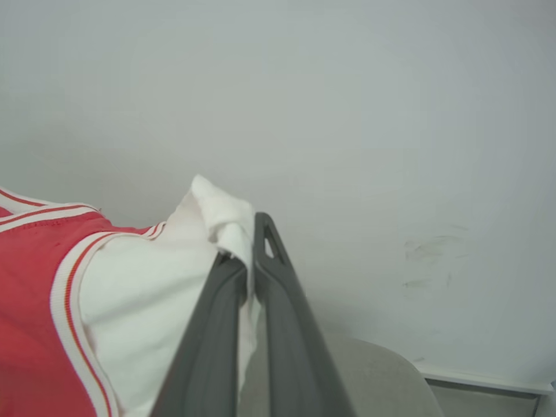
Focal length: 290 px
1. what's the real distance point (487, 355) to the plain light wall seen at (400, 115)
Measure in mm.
650
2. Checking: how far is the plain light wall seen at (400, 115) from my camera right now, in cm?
42.0
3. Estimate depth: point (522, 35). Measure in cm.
35.7
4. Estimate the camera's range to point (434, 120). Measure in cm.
42.5
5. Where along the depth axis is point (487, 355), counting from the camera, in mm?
706
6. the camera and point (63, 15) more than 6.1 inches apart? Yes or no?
yes
